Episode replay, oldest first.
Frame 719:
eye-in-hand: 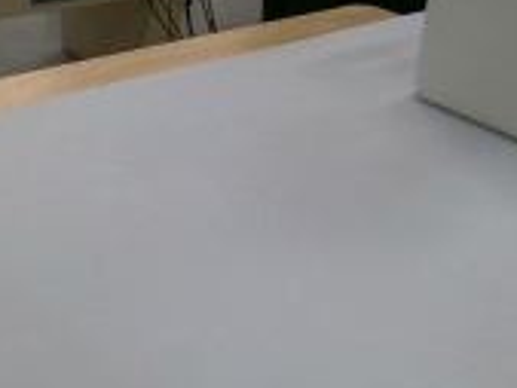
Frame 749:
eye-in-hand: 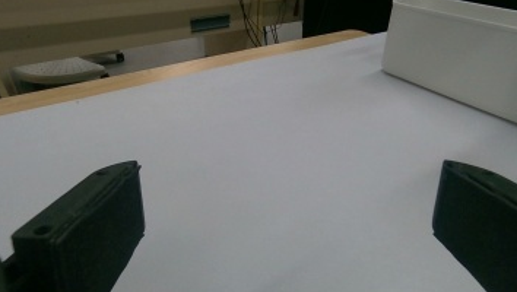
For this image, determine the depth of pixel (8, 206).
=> Around 0.224 metres
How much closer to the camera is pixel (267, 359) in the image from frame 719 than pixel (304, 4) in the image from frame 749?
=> 1.236 metres
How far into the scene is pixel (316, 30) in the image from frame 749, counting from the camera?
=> Around 1.499 metres
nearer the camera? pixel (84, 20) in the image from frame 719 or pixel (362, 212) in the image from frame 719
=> Pixel (362, 212) in the image from frame 719
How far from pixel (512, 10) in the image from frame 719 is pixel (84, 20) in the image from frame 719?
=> Around 1.813 metres
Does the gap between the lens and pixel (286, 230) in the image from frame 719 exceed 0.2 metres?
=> Yes
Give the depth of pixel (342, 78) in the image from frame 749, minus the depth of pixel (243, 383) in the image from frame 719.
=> 0.200 metres
